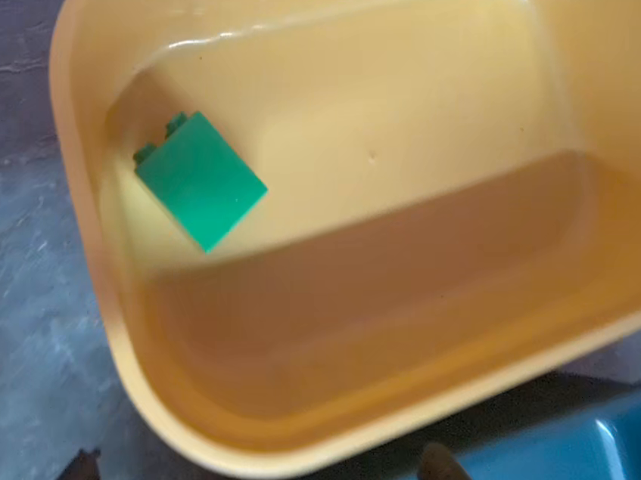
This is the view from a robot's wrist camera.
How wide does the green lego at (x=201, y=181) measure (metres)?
0.039 metres
